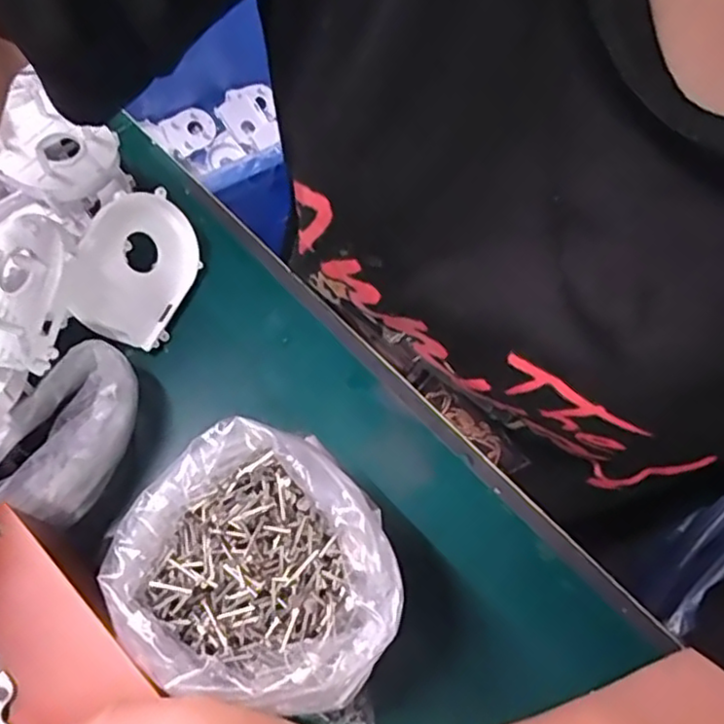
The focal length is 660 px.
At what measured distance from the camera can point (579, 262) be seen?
0.754 feet

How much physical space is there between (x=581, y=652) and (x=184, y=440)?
231 mm

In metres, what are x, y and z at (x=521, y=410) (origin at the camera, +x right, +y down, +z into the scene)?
(0.065, 0.020, 0.268)

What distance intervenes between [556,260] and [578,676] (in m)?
0.202

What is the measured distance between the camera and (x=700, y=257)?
0.693 ft

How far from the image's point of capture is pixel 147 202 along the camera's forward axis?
1.227 feet

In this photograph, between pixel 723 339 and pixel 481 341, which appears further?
pixel 481 341

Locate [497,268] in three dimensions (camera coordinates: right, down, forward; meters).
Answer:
(0.050, -0.035, 0.243)

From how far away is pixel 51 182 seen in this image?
383 millimetres

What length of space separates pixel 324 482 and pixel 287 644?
63mm

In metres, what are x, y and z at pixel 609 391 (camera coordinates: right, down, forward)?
(0.088, 0.011, 0.233)

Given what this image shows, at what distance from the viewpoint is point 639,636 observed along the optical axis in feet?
1.021

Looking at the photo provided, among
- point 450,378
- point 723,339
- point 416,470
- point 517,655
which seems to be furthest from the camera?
point 416,470

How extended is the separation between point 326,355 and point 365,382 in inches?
1.12

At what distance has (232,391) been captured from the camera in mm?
375

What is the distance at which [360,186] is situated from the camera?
0.248 metres

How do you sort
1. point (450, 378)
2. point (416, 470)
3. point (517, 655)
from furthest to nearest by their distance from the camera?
1. point (416, 470)
2. point (517, 655)
3. point (450, 378)

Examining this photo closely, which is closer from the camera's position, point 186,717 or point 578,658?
point 186,717

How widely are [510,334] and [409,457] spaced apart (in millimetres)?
129

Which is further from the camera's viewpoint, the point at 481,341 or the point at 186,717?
the point at 481,341

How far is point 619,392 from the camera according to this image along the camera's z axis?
0.759 ft

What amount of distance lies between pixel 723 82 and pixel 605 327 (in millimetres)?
83

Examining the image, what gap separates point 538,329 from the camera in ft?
0.795
